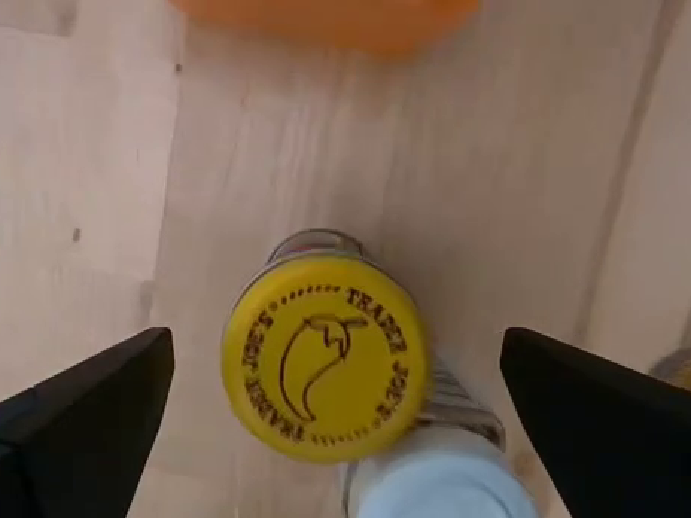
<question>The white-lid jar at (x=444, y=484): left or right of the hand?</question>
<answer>right</answer>
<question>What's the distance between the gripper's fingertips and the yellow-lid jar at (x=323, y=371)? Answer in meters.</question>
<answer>0.005</answer>
